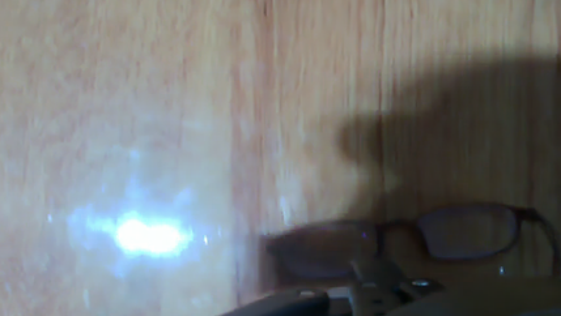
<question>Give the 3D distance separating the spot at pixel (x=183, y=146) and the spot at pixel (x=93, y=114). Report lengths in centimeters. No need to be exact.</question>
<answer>5 cm</answer>
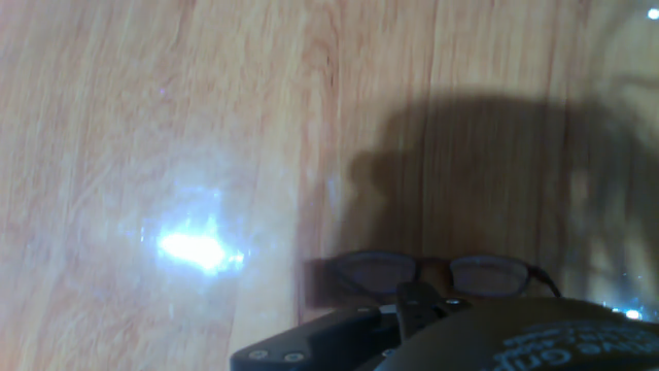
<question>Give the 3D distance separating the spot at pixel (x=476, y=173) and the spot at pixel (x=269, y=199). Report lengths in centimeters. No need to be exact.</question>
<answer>13 cm</answer>
